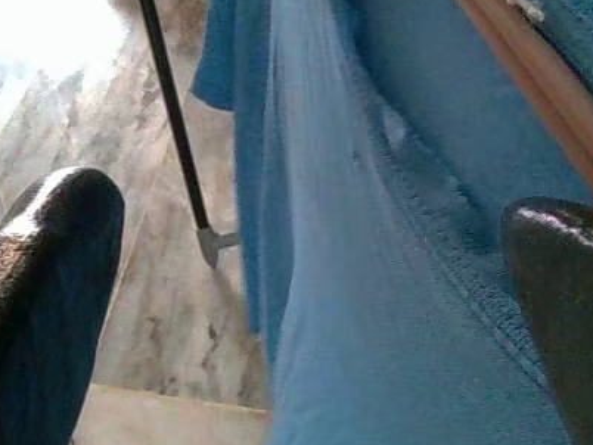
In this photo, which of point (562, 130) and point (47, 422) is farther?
point (562, 130)

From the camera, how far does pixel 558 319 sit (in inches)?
3.43

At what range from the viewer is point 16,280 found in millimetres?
66

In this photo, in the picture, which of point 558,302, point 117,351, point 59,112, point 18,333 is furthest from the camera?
point 59,112

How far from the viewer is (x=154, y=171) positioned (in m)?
0.95

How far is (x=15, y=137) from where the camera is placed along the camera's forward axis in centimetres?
99.1

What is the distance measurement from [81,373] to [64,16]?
1252 mm

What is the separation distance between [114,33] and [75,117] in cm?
22.6

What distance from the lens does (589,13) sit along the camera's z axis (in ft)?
0.32

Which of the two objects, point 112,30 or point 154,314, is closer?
point 154,314

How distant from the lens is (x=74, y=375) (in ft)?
0.26

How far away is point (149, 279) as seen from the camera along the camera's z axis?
84.8 cm

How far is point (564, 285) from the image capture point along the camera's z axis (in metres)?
0.09

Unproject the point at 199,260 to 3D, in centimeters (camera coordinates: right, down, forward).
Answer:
(-14.0, 5.3, 86.5)

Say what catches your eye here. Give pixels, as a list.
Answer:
- blue cloth (390, 263)

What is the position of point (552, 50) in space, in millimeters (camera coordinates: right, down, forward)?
(44, -30, 102)

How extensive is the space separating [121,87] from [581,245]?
106.0 centimetres

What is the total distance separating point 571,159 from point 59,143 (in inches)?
39.03
